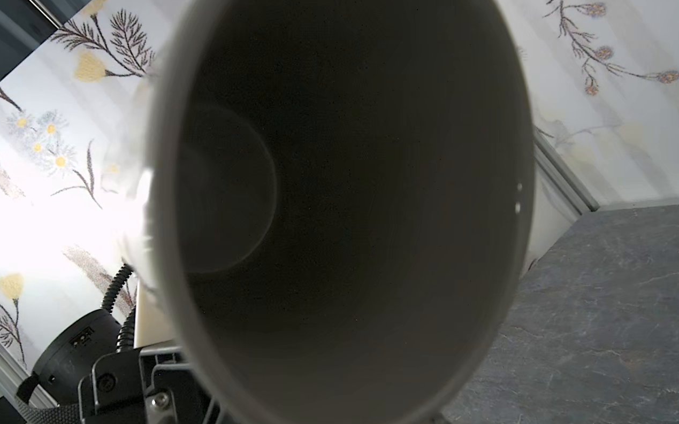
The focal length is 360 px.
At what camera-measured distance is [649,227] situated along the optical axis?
0.615 metres

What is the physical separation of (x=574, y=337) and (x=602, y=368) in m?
0.068

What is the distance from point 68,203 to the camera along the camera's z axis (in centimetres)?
63.4

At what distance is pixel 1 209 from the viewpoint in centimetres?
61.0

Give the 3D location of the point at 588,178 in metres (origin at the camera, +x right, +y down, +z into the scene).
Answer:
(0.474, -0.058, 0.773)

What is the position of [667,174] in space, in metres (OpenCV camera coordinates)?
(0.515, -0.054, 0.650)

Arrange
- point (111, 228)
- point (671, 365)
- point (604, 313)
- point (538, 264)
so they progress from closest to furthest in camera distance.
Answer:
1. point (671, 365)
2. point (604, 313)
3. point (111, 228)
4. point (538, 264)

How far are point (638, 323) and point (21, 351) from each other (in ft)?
3.196

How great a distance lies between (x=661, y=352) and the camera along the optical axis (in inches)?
17.29

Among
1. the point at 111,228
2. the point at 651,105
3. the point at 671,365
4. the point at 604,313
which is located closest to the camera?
the point at 671,365

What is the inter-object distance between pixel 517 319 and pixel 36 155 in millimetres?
917

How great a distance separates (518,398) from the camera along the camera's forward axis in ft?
1.701

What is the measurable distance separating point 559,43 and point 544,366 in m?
0.473

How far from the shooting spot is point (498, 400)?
537 millimetres

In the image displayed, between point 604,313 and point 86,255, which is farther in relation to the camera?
point 86,255

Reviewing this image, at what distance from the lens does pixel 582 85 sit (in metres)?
0.660

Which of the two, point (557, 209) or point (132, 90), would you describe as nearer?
point (132, 90)

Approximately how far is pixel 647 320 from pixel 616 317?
0.037 meters

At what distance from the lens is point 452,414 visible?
0.577 m

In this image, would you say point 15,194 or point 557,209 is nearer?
point 15,194

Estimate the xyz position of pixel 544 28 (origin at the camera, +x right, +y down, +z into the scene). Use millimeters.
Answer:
(323, -275, 643)

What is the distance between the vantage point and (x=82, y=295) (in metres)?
0.630

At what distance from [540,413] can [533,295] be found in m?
0.241
